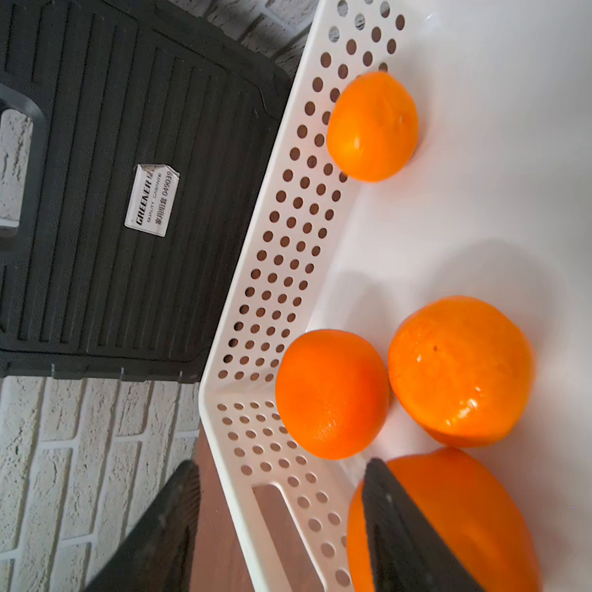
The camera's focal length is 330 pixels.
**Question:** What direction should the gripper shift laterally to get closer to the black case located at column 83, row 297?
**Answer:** Left

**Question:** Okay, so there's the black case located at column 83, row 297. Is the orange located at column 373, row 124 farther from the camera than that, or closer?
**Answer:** Closer

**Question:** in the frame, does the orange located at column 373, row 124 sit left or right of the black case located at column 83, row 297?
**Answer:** Right

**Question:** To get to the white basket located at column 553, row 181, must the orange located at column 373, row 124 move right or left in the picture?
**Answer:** Right

